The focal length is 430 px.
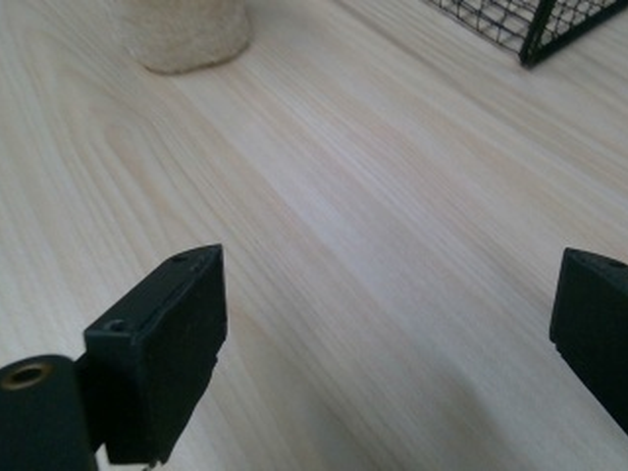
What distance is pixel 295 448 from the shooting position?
12.4cm

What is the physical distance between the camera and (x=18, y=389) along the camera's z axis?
59mm

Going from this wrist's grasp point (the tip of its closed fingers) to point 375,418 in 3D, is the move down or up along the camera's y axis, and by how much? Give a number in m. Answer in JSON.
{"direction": "down", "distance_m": 0.048}

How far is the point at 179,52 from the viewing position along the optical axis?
7.95 inches

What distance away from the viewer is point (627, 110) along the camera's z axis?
0.586ft

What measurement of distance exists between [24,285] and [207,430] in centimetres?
8.5

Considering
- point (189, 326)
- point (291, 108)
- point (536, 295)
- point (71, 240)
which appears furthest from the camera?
point (291, 108)

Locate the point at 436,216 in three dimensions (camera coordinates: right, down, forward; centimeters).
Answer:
(4.7, -0.7, 15.9)

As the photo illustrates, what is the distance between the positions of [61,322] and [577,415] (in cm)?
16.7

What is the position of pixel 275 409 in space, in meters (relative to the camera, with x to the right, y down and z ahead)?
(-0.011, 0.052, 0.129)

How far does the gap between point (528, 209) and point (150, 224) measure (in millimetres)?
144

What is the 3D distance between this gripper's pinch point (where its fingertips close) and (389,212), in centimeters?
5.3

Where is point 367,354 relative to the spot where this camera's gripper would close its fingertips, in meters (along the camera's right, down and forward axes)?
(0.000, 0.031, 0.024)

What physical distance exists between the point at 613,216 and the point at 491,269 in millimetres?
55

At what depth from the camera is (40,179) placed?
0.18m

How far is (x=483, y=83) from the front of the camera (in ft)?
0.63

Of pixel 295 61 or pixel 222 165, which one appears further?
pixel 295 61

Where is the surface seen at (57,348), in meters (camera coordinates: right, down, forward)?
(-0.082, 0.036, 0.144)

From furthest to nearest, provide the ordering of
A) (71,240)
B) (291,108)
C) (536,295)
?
1. (291,108)
2. (71,240)
3. (536,295)

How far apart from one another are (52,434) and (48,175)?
6.23 inches

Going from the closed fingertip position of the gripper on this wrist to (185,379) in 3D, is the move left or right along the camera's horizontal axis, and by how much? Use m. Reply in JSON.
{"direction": "left", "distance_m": 0.040}

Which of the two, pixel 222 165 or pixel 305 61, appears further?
pixel 305 61

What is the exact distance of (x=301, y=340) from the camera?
13.9cm

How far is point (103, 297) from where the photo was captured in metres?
0.15

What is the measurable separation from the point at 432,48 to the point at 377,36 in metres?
0.03

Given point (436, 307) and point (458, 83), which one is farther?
point (458, 83)

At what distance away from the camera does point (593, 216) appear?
0.503ft
